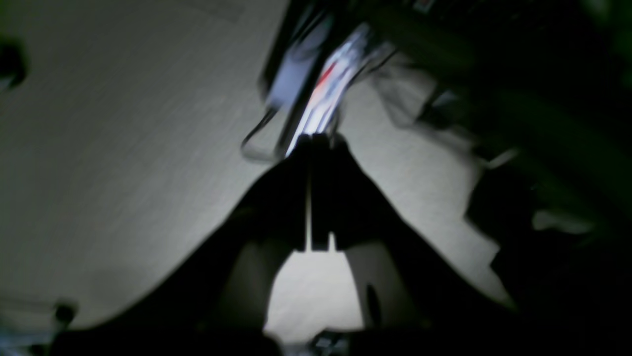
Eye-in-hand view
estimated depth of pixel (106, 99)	470 mm
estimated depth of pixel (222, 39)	465 mm
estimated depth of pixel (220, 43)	467 mm
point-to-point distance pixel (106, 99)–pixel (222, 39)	233 mm
